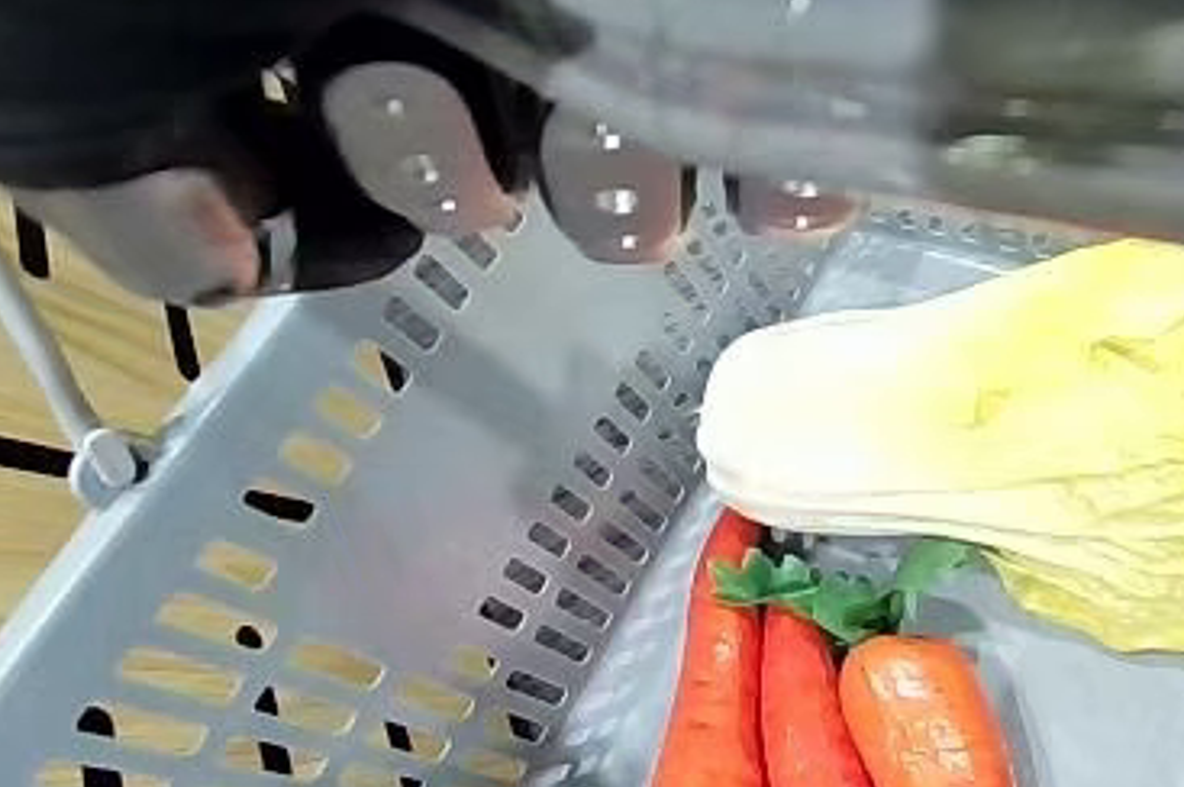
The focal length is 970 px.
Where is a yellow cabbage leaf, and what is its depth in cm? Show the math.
Pixel: (1059, 443)
Edges: (1013, 272), (1013, 598)
Size in the image = 598 − 272 = 326 px
Actual size ≈ 8.8 cm
Distance = focal length × actual size ÷ size in the image = 970 × 8.8 ÷ 326 = 26.2 cm
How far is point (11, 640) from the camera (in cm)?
20.9
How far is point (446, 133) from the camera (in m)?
0.08
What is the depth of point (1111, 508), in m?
0.25
